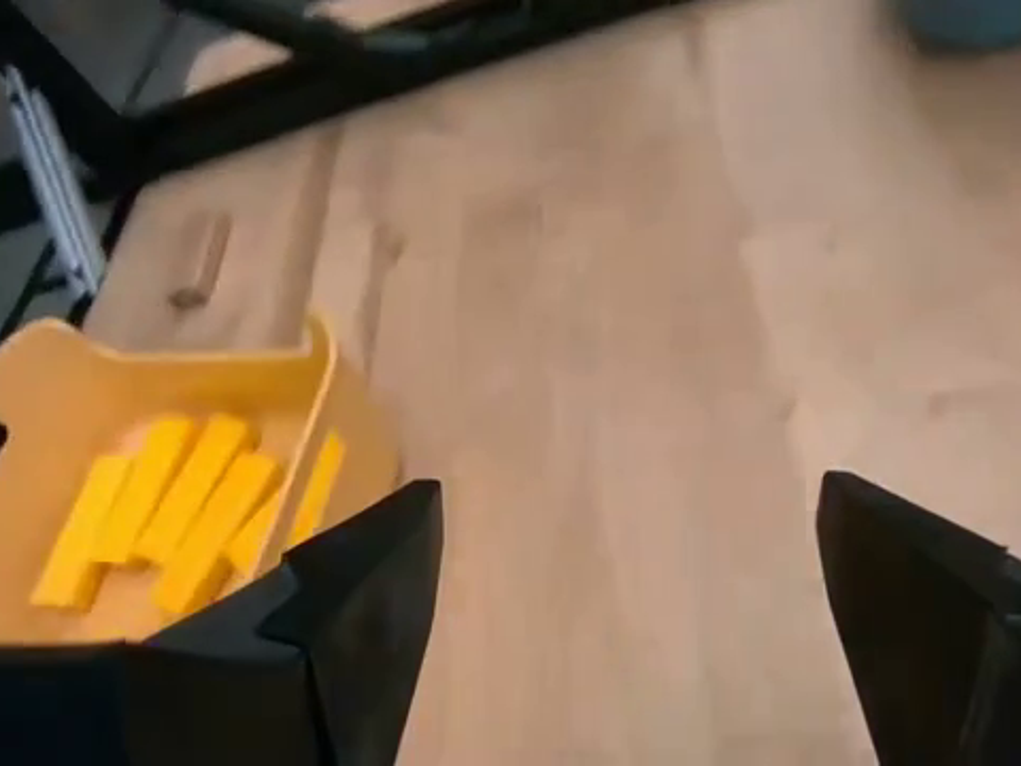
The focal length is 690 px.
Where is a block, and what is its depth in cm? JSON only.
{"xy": [73, 573], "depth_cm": 32.1}
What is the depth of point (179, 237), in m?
0.481
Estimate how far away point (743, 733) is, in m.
0.213
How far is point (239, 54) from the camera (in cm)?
60.3
